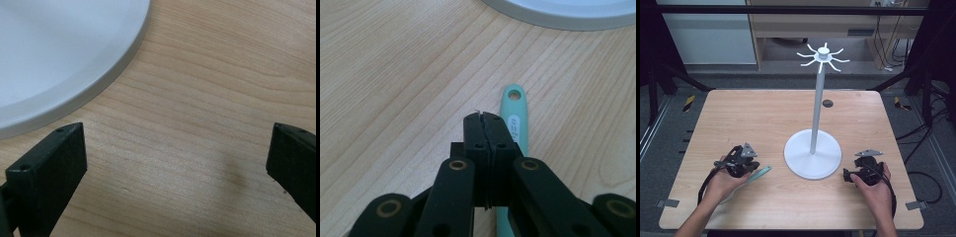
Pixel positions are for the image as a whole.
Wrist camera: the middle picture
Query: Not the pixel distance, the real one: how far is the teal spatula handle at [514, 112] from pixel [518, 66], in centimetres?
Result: 3.7 cm.
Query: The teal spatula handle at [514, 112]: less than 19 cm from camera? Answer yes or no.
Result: Yes.
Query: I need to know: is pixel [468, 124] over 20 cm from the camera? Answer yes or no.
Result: No.
